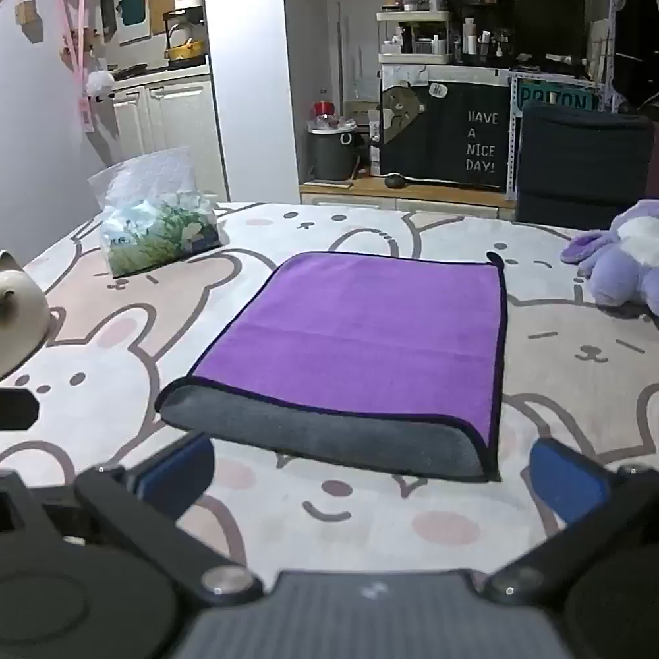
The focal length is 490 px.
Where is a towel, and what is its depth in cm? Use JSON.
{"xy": [361, 354], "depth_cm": 48.9}
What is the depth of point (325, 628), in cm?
4.9
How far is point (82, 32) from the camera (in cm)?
95.2
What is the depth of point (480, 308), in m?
0.549
